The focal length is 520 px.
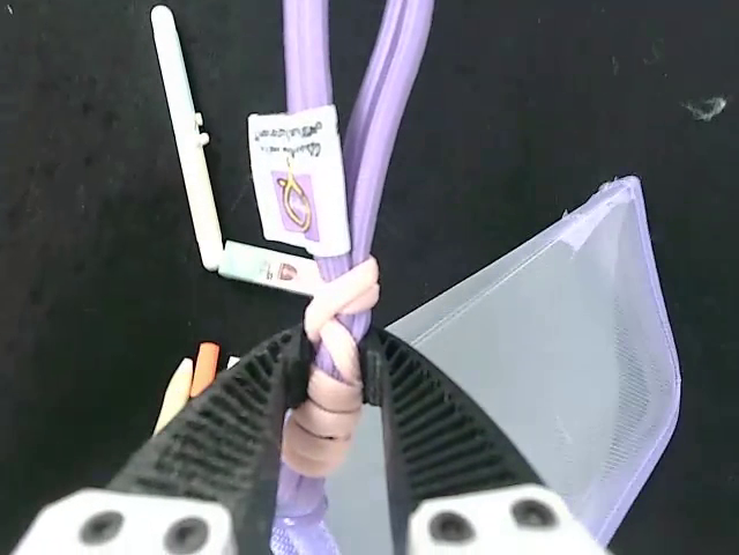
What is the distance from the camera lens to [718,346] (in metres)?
0.279

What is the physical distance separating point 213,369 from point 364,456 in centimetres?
8.5

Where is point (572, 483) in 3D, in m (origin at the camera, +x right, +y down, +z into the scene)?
(0.099, 0.100, 0.248)

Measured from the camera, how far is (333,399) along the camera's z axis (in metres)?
0.122

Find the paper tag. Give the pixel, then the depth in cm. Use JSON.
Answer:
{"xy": [298, 174], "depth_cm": 10.5}

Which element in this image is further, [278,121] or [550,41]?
[550,41]

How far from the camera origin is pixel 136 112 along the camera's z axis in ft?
0.910

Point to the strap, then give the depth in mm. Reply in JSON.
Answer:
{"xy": [382, 127], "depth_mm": 110}

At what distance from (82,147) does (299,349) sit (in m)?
0.218

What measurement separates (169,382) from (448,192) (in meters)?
0.173

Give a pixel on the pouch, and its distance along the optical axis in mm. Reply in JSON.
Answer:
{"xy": [554, 348], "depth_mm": 259}

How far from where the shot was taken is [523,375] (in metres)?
0.254

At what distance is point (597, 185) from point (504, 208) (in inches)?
2.13

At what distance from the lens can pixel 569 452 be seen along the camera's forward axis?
0.251 metres

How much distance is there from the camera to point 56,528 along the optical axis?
0.070 metres

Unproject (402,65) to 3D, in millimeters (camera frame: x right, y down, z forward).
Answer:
(8, -42, 108)

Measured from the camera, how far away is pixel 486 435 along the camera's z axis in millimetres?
94

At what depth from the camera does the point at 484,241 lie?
0.278 m

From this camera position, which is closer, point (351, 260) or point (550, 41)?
point (351, 260)
